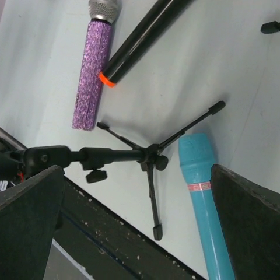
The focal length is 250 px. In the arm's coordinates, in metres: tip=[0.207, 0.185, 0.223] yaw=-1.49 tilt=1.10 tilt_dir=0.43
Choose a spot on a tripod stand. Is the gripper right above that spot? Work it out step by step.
Tripod stand: at (145, 156)
Spot straight below the gripper: (229, 169)
Error right in the image ≈ -0.098 m
Error up in the image ≈ 0.017 m
Image right, in the arm's axes = (cos(yaw), sin(yaw)) = (cos(-1.49), sin(-1.49)) = (0.081, -0.997)
Image up, in the arm's axes = (-sin(yaw), cos(yaw)) = (0.997, 0.081)
Move = error right × image right + error up × image up = -0.098 × (0.081, -0.997) + 0.017 × (0.997, 0.081) = (0.009, 0.099) m
New position = tip + move = (0.207, 0.185) + (0.009, 0.099) = (0.216, 0.284) m
Distance to move = √(0.009² + 0.099²) = 0.099 m
Lined up (within 0.02 m)? 0.099 ≥ 0.02, so no
